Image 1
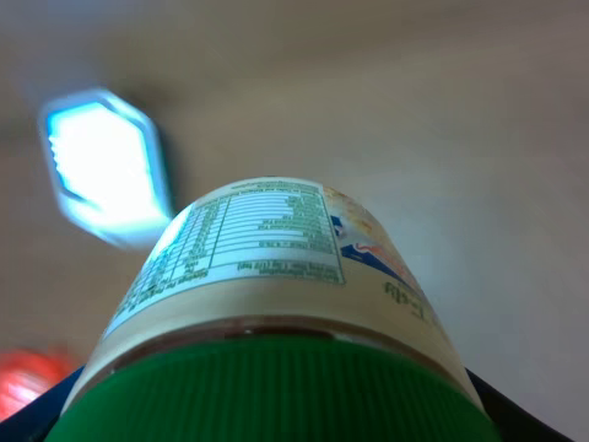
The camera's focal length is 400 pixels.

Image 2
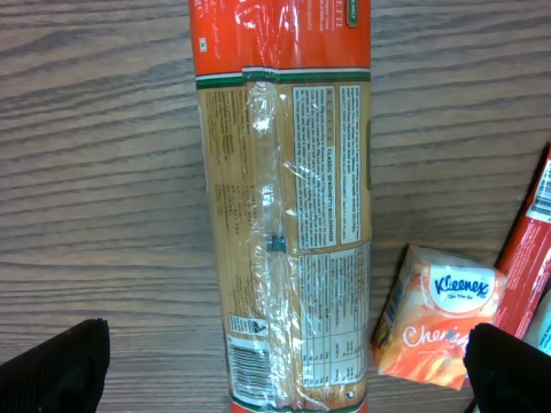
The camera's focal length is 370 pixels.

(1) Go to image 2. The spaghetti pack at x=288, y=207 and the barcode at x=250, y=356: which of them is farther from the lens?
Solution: the barcode
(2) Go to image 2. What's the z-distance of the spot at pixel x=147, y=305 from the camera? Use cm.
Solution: about 23.0cm
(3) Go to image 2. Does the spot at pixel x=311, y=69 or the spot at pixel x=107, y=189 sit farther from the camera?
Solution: the spot at pixel x=107, y=189
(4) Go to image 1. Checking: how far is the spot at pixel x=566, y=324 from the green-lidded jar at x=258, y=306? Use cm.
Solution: about 34.0cm
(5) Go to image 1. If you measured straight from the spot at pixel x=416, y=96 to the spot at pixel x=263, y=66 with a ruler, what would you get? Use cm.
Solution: about 15.9cm
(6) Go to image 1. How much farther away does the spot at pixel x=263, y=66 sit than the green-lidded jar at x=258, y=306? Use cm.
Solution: about 35.1cm
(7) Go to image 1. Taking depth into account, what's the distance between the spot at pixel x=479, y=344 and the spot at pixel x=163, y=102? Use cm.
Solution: about 38.8cm
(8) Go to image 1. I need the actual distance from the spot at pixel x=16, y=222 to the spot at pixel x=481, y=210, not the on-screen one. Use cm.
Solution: about 48.9cm
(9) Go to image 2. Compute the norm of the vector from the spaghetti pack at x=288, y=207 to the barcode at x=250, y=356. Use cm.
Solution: about 8.9cm
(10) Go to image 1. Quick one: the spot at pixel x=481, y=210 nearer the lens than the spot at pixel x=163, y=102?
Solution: yep
